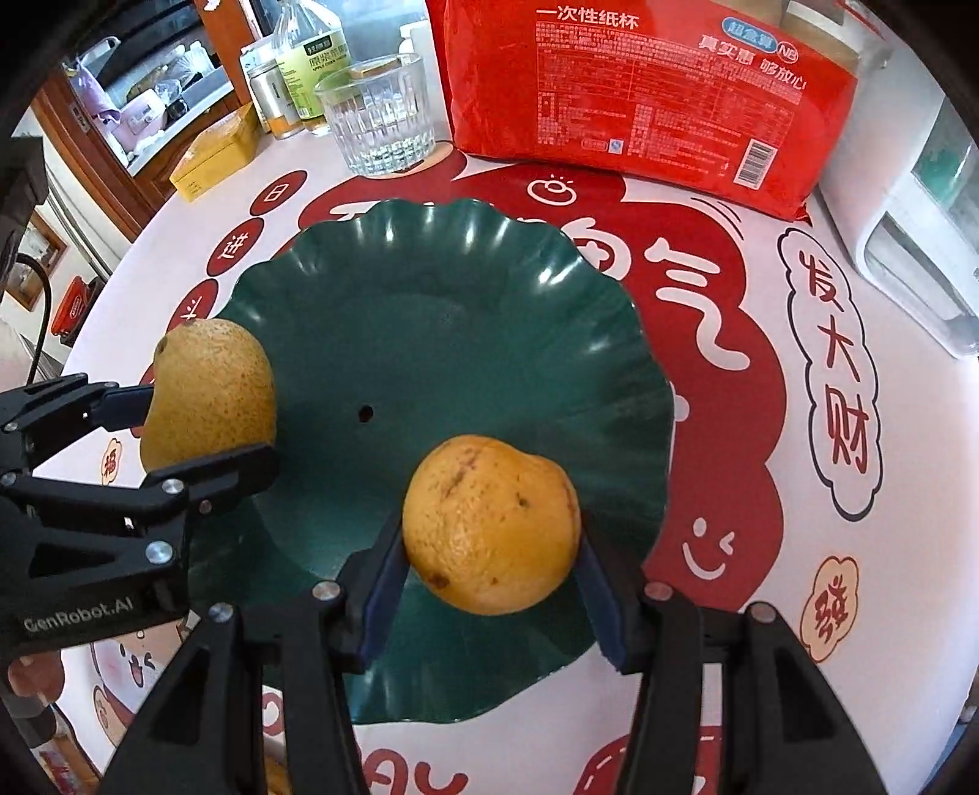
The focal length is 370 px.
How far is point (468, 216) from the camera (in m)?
0.165
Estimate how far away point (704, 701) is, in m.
0.107
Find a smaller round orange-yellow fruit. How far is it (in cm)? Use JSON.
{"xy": [489, 522], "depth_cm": 8.9}
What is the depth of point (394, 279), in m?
0.173
